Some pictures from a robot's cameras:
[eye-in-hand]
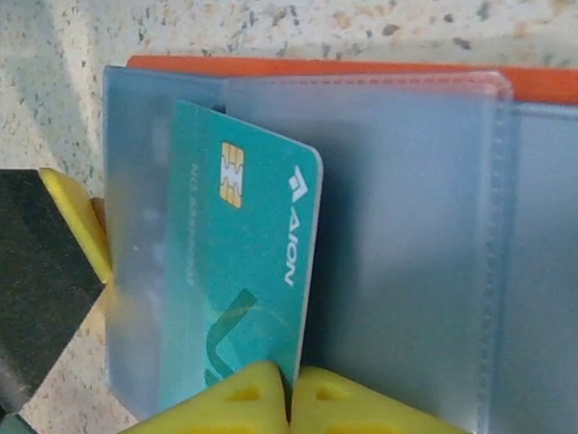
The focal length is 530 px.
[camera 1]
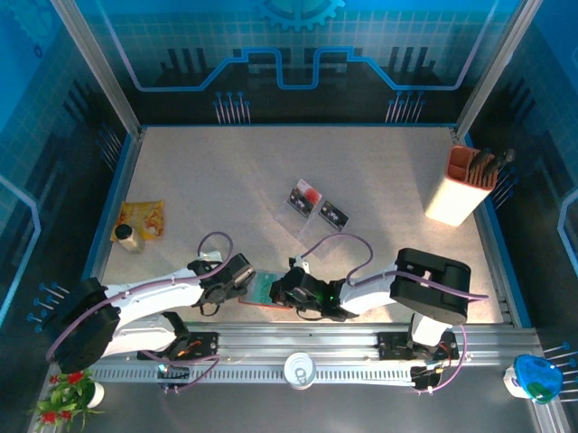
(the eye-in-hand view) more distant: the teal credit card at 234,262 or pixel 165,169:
pixel 165,169
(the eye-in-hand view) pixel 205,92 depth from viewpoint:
11.4 centimetres
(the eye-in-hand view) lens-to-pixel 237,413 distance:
7.4 centimetres
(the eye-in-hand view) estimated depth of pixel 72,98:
17.7 centimetres
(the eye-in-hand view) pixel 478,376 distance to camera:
7.6 centimetres
